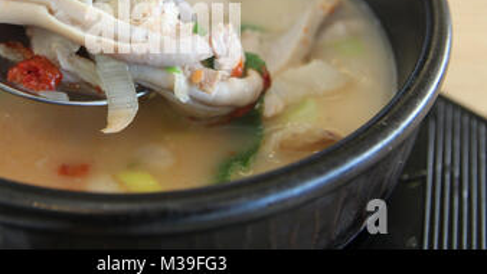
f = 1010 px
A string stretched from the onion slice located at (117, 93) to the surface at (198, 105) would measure 2.2 cm.
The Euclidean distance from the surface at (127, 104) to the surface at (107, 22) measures 2.0 cm.
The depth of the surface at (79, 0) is 24.3 cm.
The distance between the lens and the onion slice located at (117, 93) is 23.9 cm.
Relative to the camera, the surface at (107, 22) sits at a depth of 23.6 cm.
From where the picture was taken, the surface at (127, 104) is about 24.0 cm away.
